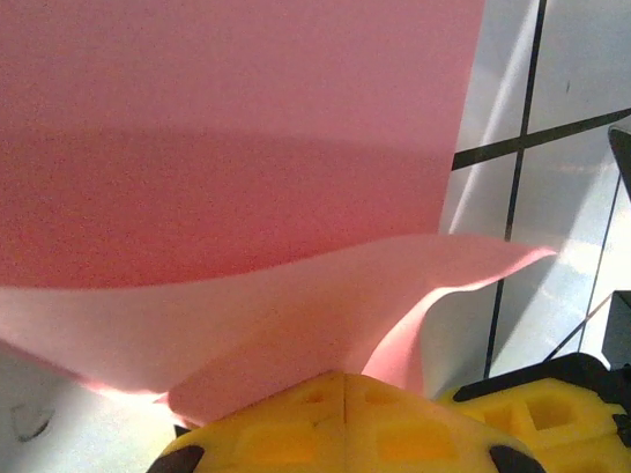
[request] How much farther away does the spot at (344, 317) sit than the spot at (120, 468)?
[reply] 0.021 metres.
[request] I'd like the distance from the camera to the spot at (260, 160).
[reply] 0.066 metres.
[request] Report the depth value at the spot at (234, 160).
[reply] 0.063 metres.
[request] The spot at (262, 149) — depth?
[reply] 0.066 metres.
